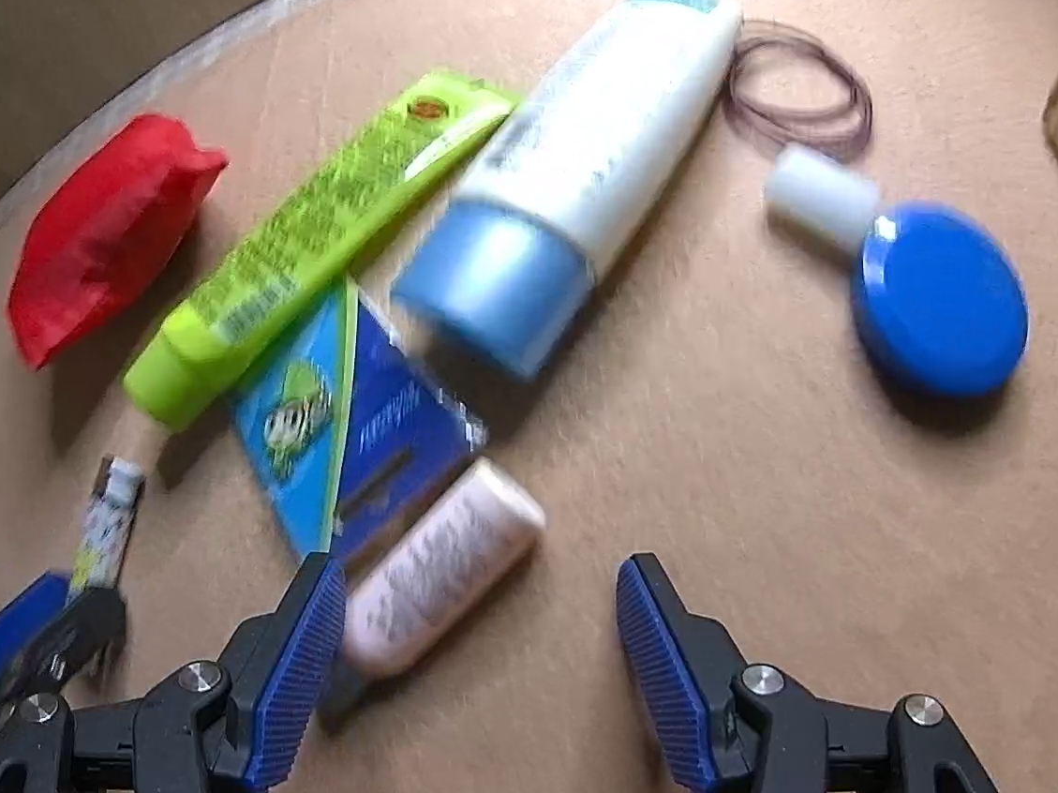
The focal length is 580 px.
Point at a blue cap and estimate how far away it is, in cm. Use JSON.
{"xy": [487, 275], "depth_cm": 12.4}
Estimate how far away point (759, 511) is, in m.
0.118
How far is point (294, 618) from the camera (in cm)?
9.3
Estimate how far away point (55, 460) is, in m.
0.211
